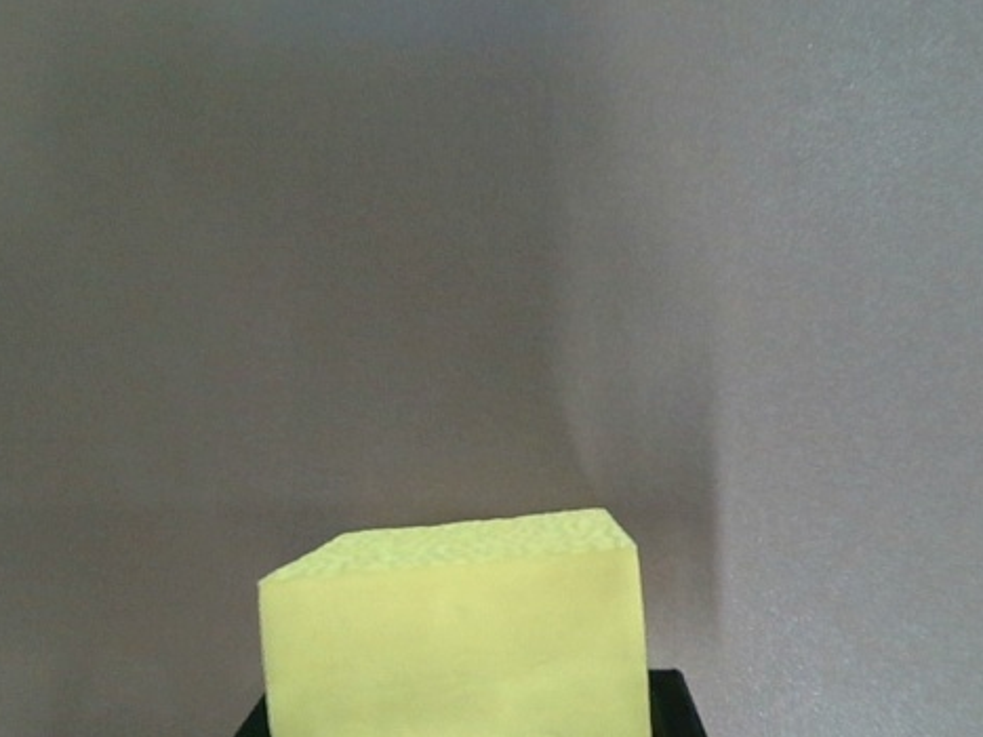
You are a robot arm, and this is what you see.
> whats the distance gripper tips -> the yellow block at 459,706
approximately 0.048 m
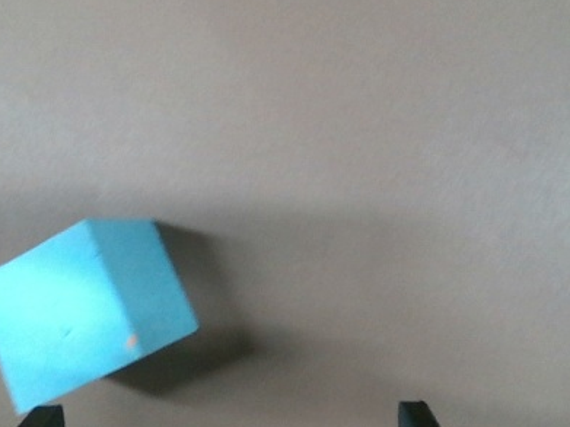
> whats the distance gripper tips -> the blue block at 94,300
approximately 0.082 m
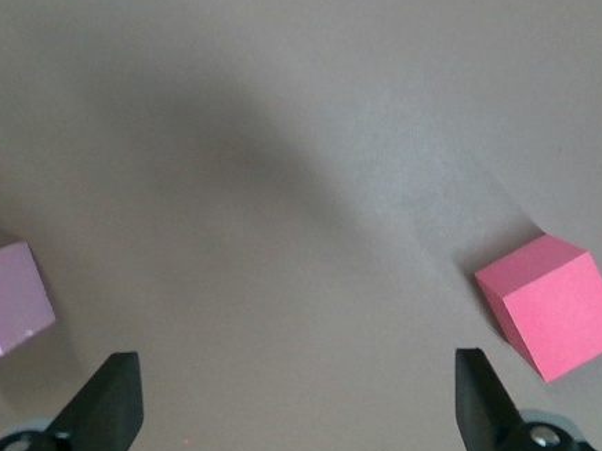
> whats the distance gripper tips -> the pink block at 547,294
approximately 0.200 m
